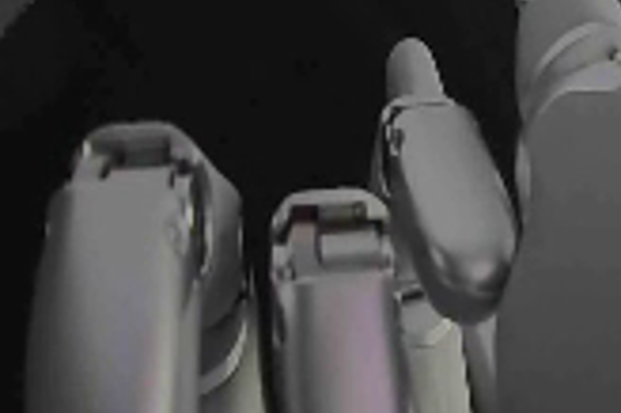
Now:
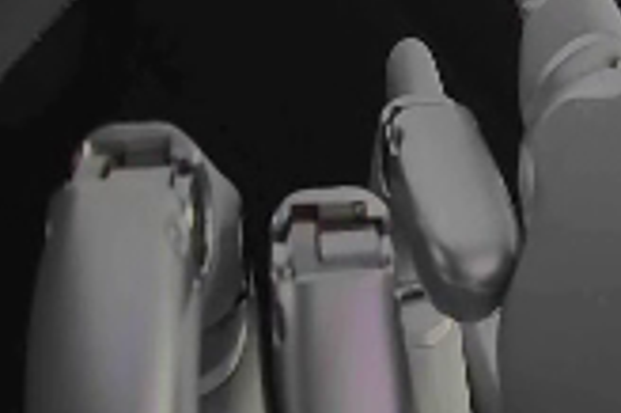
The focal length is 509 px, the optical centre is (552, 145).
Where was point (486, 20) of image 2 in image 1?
[458, 15]
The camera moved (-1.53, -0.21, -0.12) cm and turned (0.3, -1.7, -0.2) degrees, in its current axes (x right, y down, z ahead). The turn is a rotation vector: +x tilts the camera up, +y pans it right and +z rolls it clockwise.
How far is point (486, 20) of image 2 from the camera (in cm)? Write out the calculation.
Match in image 1: (458, 15)
Lens distortion: too large to triangulate
Estimated depth ≈ 61.2 cm
